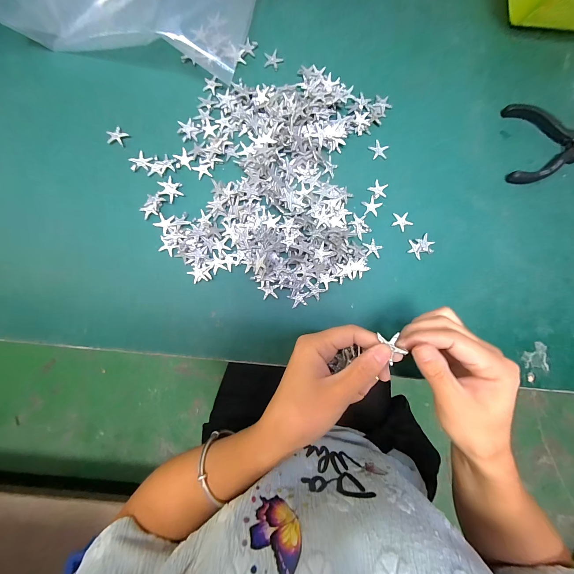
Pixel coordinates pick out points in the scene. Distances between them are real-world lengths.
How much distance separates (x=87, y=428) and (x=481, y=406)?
1.251m

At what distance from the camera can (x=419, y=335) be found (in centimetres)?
19.1

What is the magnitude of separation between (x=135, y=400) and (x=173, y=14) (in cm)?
106.6

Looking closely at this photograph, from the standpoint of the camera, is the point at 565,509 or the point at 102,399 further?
the point at 565,509

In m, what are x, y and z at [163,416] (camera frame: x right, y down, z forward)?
(-0.478, 0.502, 0.974)

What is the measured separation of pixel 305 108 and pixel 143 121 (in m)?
0.186

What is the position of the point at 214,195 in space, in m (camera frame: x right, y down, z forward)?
(-0.080, -0.101, 0.278)

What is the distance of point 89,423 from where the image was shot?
939 mm

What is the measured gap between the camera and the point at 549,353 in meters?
0.293

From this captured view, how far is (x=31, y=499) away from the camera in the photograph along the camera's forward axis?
767mm

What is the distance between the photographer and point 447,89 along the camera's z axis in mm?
323

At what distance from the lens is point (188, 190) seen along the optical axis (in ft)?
0.930

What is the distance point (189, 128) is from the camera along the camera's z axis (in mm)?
287

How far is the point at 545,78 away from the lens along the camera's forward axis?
33.3cm

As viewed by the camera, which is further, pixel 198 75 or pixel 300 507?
pixel 198 75

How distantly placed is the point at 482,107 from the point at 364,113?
165 millimetres

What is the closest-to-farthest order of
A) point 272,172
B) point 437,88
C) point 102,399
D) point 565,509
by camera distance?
1. point 272,172
2. point 437,88
3. point 102,399
4. point 565,509

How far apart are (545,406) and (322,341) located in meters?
1.380

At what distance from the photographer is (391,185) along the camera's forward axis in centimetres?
30.0

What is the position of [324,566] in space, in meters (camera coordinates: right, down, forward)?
(0.024, 0.178, 0.160)

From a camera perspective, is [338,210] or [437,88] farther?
[437,88]

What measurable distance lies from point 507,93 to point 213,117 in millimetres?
381

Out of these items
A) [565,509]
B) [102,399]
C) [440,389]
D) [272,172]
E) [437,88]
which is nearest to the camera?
[440,389]
